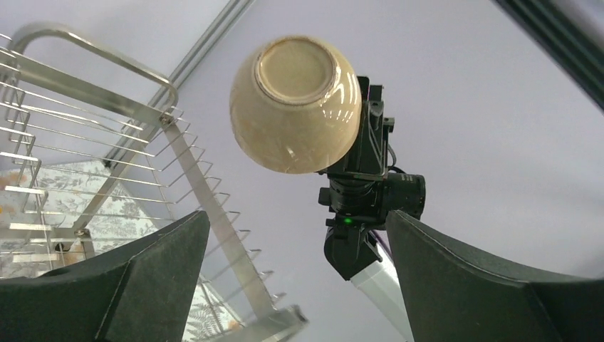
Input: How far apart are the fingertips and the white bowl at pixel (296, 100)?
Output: 9.7 centimeters
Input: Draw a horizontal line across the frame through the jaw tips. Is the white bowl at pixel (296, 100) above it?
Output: yes
